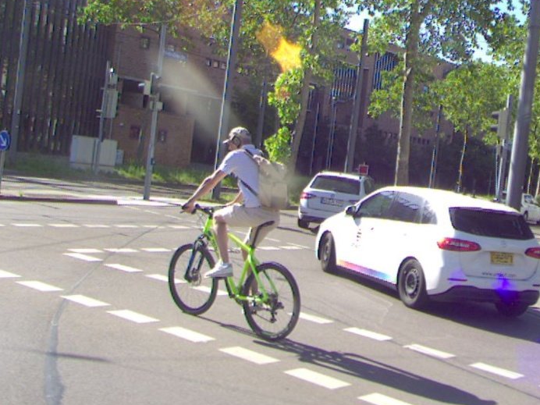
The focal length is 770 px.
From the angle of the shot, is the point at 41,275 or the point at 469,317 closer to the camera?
the point at 41,275

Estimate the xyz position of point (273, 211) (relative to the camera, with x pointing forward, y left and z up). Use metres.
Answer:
(6.76, -0.04, -0.07)

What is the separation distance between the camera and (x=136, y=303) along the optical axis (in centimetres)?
802

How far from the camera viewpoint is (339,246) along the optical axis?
1185 cm

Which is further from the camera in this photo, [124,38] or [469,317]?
[124,38]

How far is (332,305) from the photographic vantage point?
9529 mm

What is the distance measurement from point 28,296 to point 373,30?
29.1 m

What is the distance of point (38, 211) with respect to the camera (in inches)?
625

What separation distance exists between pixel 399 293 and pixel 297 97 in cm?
1689

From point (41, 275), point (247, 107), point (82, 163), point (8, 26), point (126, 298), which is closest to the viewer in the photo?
point (126, 298)

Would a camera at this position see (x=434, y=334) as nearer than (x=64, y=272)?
Yes

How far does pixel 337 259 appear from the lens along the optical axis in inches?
471

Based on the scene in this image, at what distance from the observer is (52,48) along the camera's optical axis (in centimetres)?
5337

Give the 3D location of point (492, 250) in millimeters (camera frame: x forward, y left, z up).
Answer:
(9246, -2748, -577)

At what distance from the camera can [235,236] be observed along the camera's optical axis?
7034 mm

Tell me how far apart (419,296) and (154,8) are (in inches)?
1288

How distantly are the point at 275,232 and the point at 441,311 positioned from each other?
4065 mm

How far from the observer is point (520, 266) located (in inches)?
370

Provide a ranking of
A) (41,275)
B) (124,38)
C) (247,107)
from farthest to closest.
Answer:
(247,107) > (124,38) > (41,275)

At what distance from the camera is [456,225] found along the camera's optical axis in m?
9.37

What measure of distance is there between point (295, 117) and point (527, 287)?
59.3ft

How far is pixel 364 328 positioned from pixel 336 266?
3.81 metres

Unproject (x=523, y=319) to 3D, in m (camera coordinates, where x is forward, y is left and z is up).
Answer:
(10.09, -3.42, -1.52)
